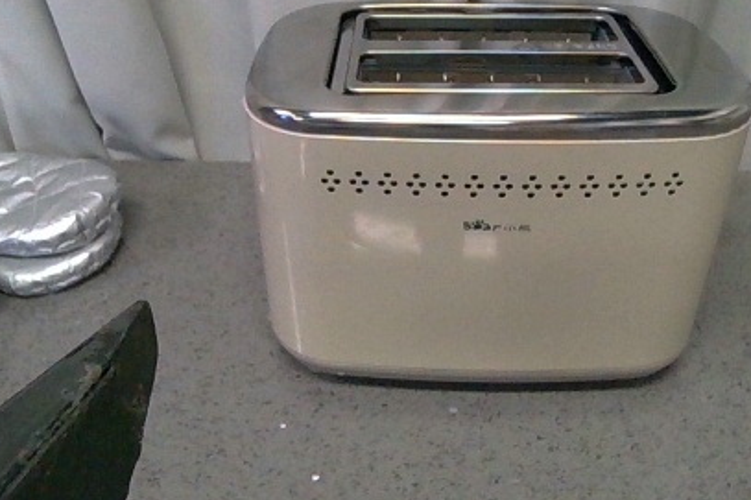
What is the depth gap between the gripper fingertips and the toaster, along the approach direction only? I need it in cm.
21.2 cm
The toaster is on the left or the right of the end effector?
Right
